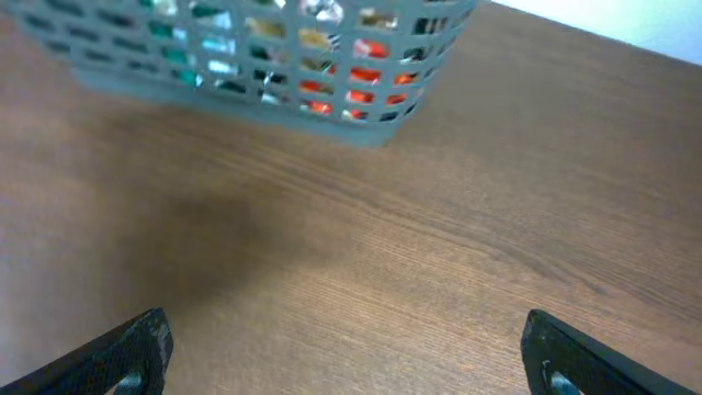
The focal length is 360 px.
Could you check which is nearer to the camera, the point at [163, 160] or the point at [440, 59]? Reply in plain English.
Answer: That would be the point at [440, 59].
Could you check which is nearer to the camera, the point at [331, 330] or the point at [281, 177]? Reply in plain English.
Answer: That would be the point at [331, 330].
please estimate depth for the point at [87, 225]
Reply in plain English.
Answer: It's about 27.3 centimetres away.
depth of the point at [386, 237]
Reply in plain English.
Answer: I'd estimate 30.4 centimetres.
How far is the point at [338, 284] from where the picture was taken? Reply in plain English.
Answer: Approximately 27.8 centimetres.
